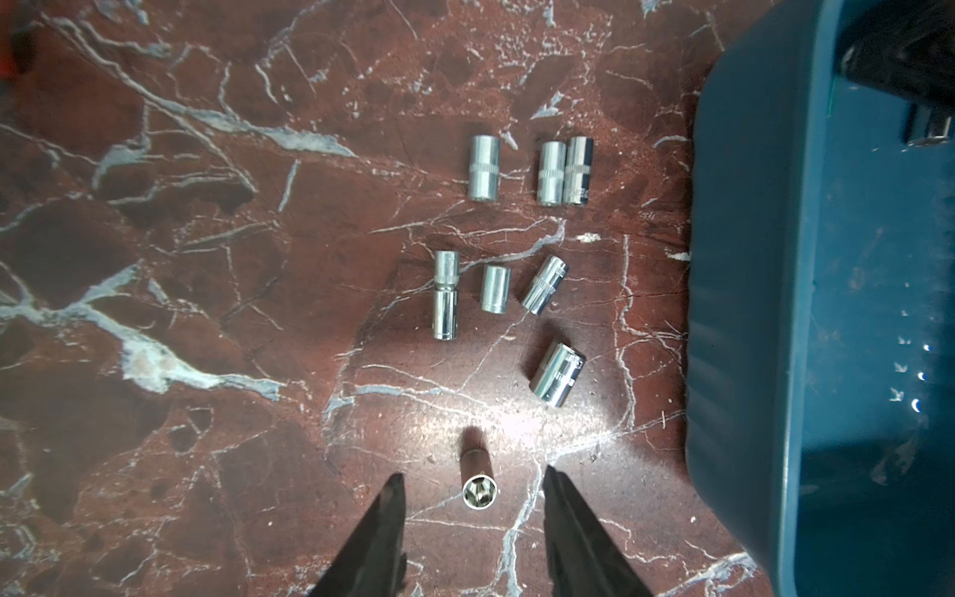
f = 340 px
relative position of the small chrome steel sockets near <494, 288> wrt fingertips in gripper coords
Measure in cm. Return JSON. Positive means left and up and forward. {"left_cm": -0.8, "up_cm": 2.5, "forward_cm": 6.9}
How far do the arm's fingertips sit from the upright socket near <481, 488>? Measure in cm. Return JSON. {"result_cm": 6.1}
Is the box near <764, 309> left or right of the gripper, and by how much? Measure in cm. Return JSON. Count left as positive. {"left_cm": -9.6}
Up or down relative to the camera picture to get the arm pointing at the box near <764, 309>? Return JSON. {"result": "up"}
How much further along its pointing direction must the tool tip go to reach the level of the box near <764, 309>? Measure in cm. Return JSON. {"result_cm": 3.6}
